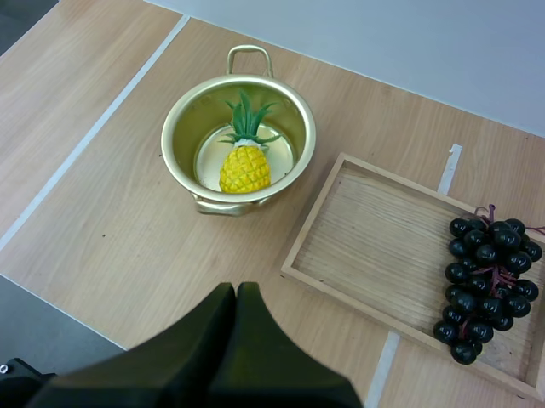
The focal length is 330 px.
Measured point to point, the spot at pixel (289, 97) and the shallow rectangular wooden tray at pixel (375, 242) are 7.5 in apart.
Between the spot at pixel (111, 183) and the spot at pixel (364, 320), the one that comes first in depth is the spot at pixel (364, 320).
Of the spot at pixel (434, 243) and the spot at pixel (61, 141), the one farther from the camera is the spot at pixel (61, 141).
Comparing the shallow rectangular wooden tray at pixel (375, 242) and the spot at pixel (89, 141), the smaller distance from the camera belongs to the shallow rectangular wooden tray at pixel (375, 242).
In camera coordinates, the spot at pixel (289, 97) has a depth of 14.7 in.
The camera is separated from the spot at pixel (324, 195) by 14.9 in.
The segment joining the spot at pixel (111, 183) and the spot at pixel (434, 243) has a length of 15.6 in.
